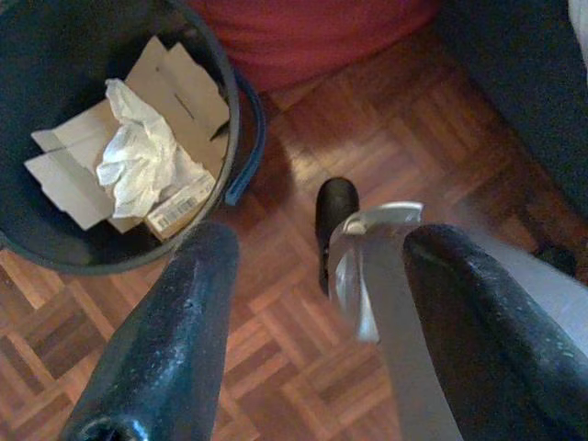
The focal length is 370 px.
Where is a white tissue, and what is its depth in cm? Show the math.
Location: (143, 160)
Edges: (97, 174), (164, 120)
Span in the image = √((164 - 97)² + (174 - 120)²) = 86 px
Physical span ≈ 11.2 cm
Distance = focal length × physical span / span in the image = 370 × 11.2 / 86 = 48.2 cm
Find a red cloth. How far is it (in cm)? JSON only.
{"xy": [282, 43], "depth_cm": 48.6}
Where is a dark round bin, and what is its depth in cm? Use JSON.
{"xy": [62, 46], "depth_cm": 42.4}
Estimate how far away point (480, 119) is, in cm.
60.3
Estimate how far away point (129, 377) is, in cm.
5.4
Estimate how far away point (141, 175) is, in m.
0.492
